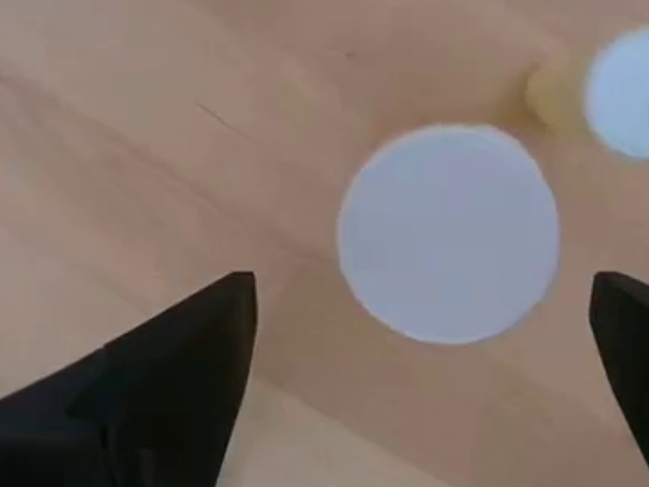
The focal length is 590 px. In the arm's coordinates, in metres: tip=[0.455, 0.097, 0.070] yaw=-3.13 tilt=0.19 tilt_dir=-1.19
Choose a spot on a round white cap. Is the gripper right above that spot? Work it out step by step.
Round white cap: at (451, 234)
Where the gripper would land: (433, 277)
Error right in the picture ≈ 0.003 m
Error up in the picture ≈ 0.009 m
Picture right, in the arm's axes = (cos(yaw), sin(yaw)) = (cos(-3.13), sin(-3.13)) = (-1.000, -0.012)
Picture up, in the arm's axes = (-sin(yaw), cos(yaw)) = (0.012, -1.000)
Move = error right × picture right + error up × picture up = 0.003 × (-1.000, -0.012) + 0.009 × (0.012, -1.000) = (-0.003, -0.009) m
Target = tip + move = (0.455, 0.097) + (-0.003, -0.009) = (0.452, 0.088) m
Length of the move = √((-0.003)² + (-0.009)²) = 0.009 m
Lined up (within 0.02 m)? 0.009 < 0.02, so yes
